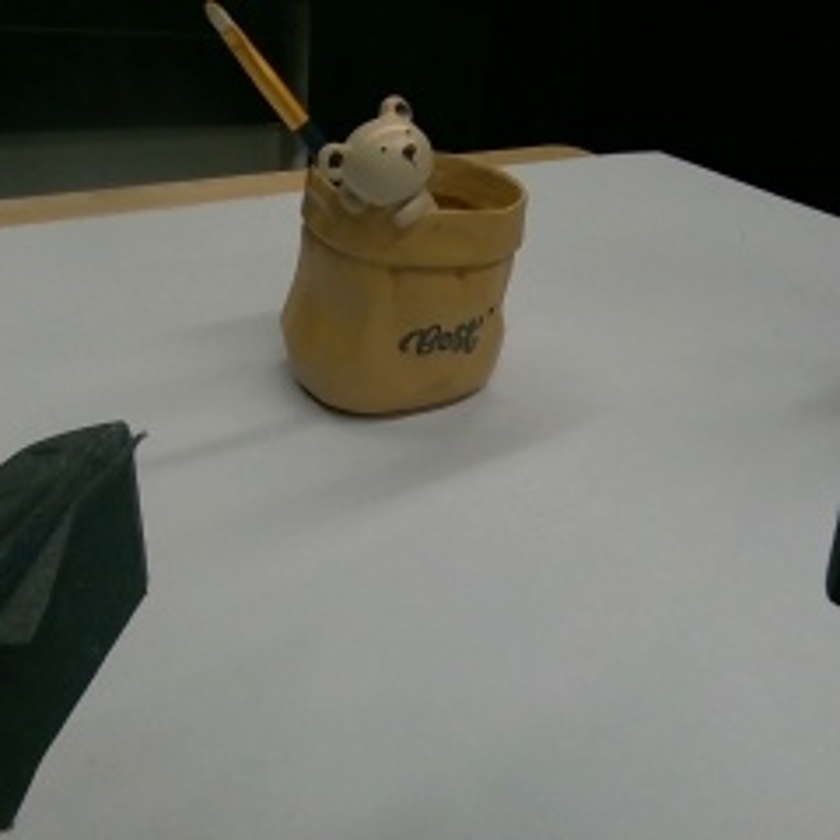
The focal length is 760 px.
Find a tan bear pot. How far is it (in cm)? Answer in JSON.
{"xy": [390, 316], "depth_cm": 25.1}
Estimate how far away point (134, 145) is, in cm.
167.7
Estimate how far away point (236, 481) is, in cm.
23.8
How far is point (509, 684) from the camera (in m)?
0.185
